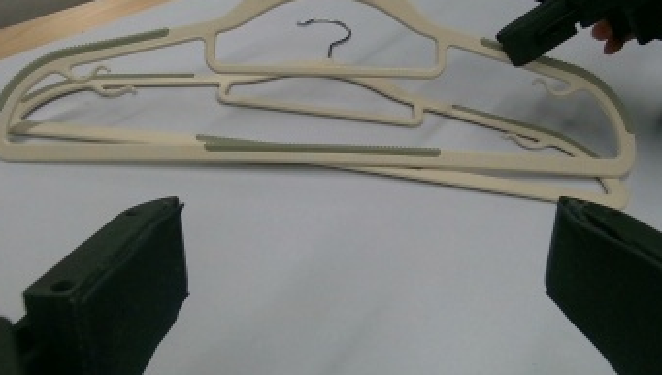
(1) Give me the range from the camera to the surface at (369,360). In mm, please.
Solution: 191 mm
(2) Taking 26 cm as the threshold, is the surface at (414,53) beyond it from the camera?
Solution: Yes
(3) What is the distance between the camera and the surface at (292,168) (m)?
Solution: 0.272 m
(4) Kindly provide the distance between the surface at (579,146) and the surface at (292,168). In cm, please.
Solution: 20.6 cm
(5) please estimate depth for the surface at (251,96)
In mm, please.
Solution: 322 mm
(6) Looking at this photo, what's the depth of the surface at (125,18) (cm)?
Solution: 38.7 cm
